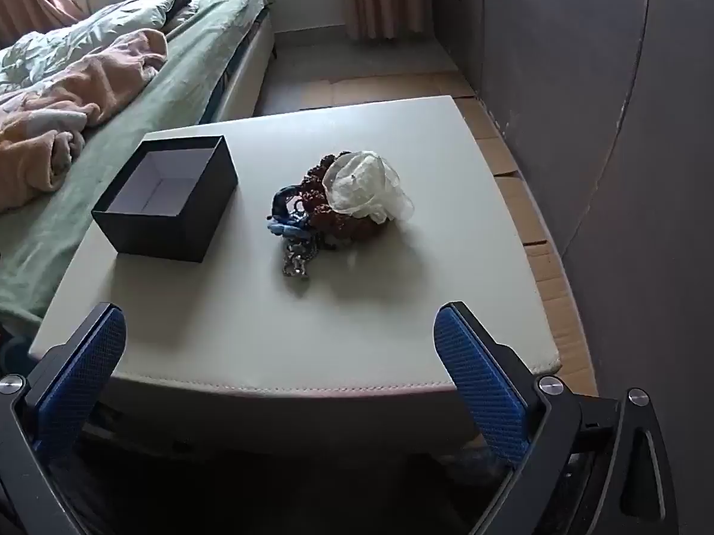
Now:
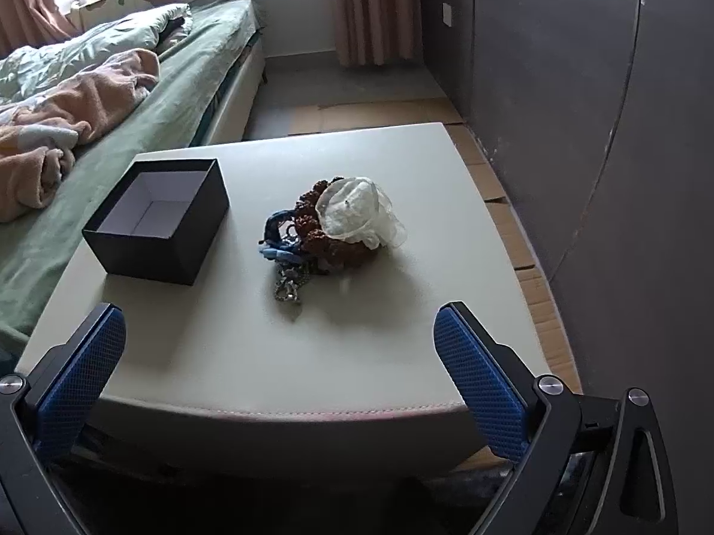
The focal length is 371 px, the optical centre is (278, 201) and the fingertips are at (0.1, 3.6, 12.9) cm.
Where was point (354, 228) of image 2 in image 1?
[361, 202]
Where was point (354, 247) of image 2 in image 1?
[361, 222]
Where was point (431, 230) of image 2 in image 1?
[440, 205]
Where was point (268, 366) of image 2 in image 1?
[275, 341]
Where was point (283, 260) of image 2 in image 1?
[290, 236]
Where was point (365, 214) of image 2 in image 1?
[371, 189]
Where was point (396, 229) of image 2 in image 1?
[403, 203]
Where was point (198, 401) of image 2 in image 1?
[207, 377]
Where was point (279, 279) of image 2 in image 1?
[286, 254]
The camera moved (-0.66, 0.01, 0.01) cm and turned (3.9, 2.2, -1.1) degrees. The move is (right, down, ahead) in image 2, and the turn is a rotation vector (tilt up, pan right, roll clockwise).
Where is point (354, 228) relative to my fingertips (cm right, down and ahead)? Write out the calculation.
Match in image 1: (361, 202)
Lens distortion: small
Corrected for the turn = (361, 202) rotated by (-3.9, -2.2, 1.1) degrees = (346, 229)
Parallax in x = 346 − 354 = -8 px, too small to triangulate
Depth by eye ≈ 28.4 cm
Right of the camera = (x − centre x) × depth ÷ focal length = (354 − 278) × 28.4 ÷ 371 = 5.8 cm
Down from the camera = (y − centre y) × depth ÷ focal length = (228 − 201) × 28.4 ÷ 371 = 2.1 cm
Offset = (right, down, depth) − fingertips = (5.8, 2.1, 28.4) − (0.1, 3.6, 12.9) = (5.7, -1.5, 15.5) cm
Between the fingers? no
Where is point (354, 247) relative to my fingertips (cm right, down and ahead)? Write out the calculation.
Match in image 1: (361, 222)
Lens distortion: small
Corrected for the turn = (361, 222) rotated by (-3.9, -2.2, 1.1) degrees = (346, 249)
Parallax in x = 346 − 354 = -8 px, too small to triangulate
Depth by eye ≈ 28.7 cm
Right of the camera ≈ 6.0 cm
Down from the camera ≈ 3.7 cm
Offset = (right, down, depth) − fingertips = (6.0, 3.7, 28.7) − (0.1, 3.6, 12.9) = (5.9, 0.1, 15.8) cm
Between the fingers? no
